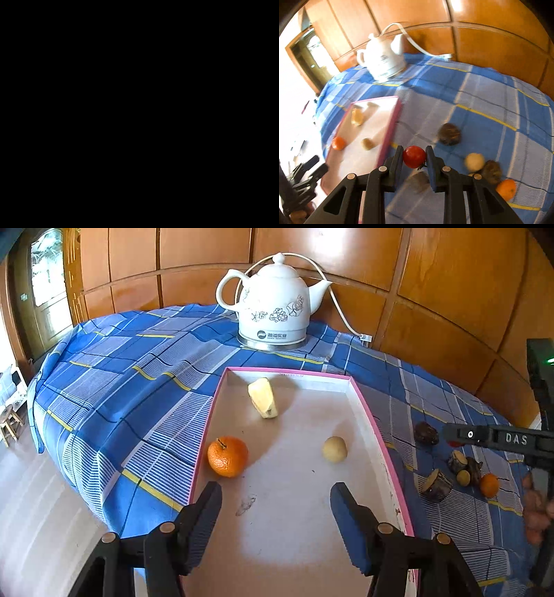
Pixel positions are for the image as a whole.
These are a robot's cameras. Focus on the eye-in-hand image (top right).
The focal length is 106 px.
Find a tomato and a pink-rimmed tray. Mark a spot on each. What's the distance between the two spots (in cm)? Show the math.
Tomato: at (414, 156), depth ≈ 10.2 cm
Pink-rimmed tray: at (392, 124), depth ≈ 22.0 cm
Offset in the image plane ≈ 5.5 cm
Depth offset = 22.0 - 10.2 = 11.8 cm
Total distance = sqrt(offset in the image plane^2 + depth offset^2) = sqrt(5.5^2 + 11.8^2) = 13.0 cm
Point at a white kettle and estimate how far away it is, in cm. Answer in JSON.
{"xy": [381, 58], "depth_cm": 30.4}
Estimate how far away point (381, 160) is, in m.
0.177
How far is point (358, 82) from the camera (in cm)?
44.3
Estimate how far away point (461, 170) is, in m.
0.157
